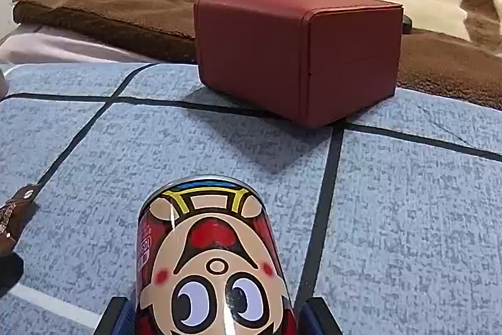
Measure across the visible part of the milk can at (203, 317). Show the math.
Actual span ≈ 4.5 cm
Edge pixels: (135, 332), (290, 299)
Span in the image = √((290 − 135)² + (332 − 299)²) = 158 px
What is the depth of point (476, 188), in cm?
17.5
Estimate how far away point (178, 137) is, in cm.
23.1
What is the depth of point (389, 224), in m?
0.169
